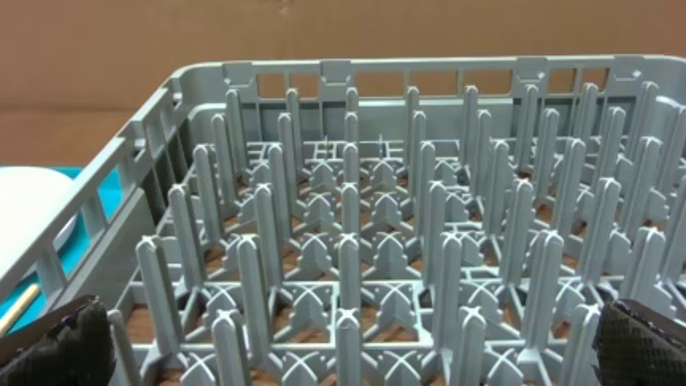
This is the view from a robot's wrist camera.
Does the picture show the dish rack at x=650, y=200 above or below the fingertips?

Above

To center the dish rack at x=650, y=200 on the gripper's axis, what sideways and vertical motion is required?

Right 23.8cm and down 14.9cm

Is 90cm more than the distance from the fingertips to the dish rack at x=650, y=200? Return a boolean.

True

